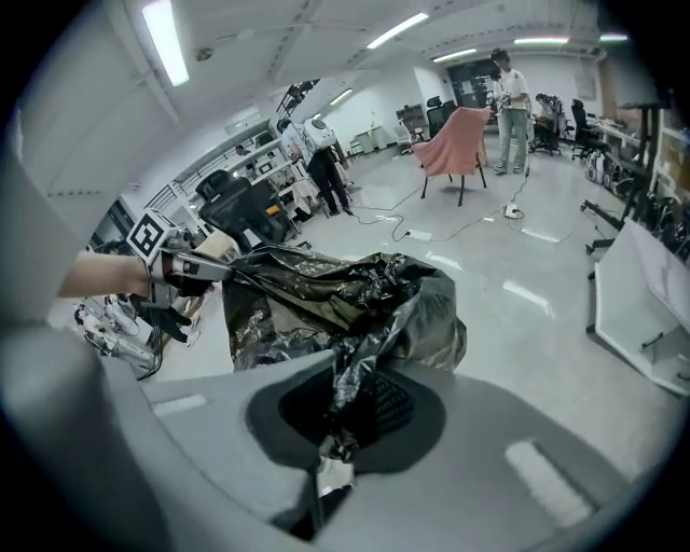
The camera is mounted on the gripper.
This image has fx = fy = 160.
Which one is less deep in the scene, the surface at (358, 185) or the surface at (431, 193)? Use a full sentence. Of the surface at (358, 185) and the surface at (431, 193), the lower depth value goes to the surface at (431, 193).
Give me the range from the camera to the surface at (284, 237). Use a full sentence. In this image, the depth of the surface at (284, 237) is roughly 4.8 ft.
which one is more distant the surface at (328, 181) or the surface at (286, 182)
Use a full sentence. In terms of distance to the camera, between the surface at (328, 181) and the surface at (286, 182) the larger belongs to the surface at (286, 182).
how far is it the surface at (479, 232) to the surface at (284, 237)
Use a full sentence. The Euclidean distance from the surface at (479, 232) to the surface at (284, 237) measures 5.5 ft.
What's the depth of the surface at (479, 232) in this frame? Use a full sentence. The depth at the surface at (479, 232) is 3.5 ft.
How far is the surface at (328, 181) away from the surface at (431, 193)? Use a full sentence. The surface at (328, 181) and the surface at (431, 193) sit about 4.4 ft from each other.
